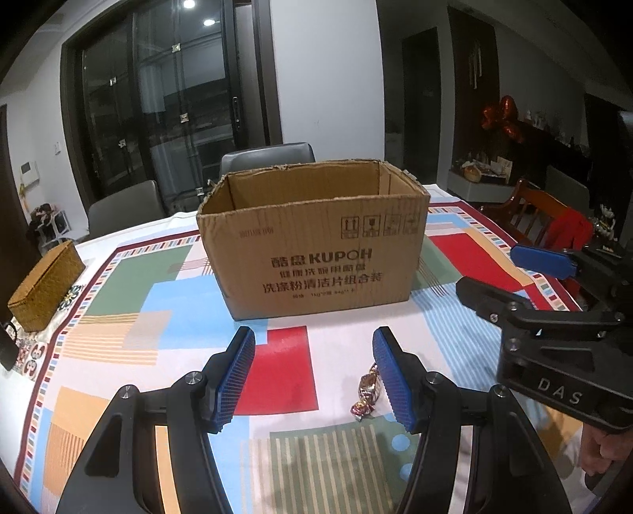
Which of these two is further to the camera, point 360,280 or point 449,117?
point 449,117

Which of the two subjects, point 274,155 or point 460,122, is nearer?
point 274,155

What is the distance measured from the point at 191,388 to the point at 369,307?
0.254 m

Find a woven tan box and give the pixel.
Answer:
(46, 287)

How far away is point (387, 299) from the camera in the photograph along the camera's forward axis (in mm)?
292

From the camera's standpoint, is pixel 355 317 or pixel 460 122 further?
pixel 460 122

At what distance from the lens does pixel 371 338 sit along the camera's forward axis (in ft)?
0.854

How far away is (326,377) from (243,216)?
0.174 m

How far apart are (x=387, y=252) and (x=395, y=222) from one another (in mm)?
36

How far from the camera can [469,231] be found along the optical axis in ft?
1.426

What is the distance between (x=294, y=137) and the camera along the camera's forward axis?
3.885ft

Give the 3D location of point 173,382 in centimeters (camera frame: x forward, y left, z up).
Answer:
(22.1, 15.9, -12.8)

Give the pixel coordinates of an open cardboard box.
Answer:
[317, 253]

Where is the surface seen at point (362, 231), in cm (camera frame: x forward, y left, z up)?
(22.6, -4.7, 3.5)

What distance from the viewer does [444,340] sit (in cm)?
24.5

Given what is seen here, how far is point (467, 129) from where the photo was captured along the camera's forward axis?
5.898 ft

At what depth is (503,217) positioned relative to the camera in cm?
65.0

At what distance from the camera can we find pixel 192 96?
102.7cm

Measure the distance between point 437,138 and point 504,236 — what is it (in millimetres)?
2472
